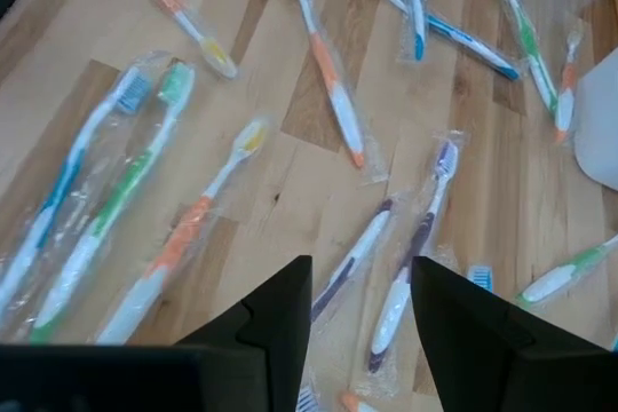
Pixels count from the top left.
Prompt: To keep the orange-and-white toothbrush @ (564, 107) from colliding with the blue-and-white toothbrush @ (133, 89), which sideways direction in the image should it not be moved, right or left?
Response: Left

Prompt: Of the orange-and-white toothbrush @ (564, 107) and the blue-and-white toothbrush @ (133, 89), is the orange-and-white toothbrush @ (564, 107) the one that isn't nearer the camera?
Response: Yes

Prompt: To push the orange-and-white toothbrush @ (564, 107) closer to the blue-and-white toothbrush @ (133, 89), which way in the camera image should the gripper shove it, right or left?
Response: Left

